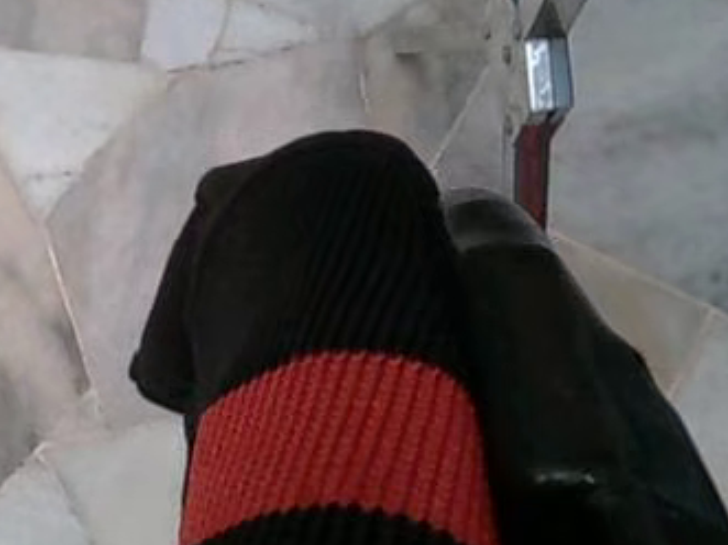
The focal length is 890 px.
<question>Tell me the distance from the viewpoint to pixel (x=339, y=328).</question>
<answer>6.4 cm.</answer>
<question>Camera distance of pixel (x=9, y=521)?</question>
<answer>66.3 cm.</answer>
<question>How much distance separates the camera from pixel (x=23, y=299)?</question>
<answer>72.1 cm.</answer>
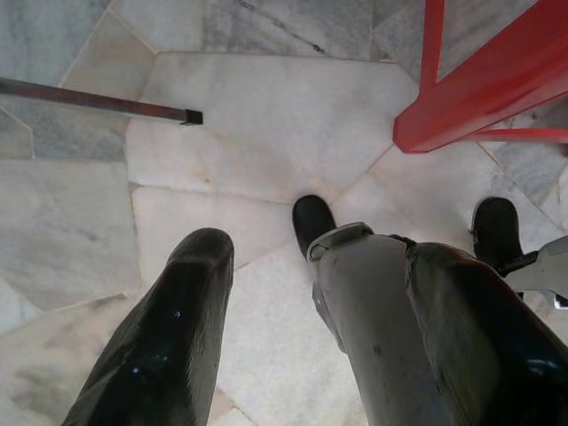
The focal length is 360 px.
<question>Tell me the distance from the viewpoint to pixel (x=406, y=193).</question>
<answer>63.3 cm.</answer>
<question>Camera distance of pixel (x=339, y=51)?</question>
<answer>61.8 cm.</answer>
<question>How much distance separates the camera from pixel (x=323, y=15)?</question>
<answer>61.4 cm.</answer>
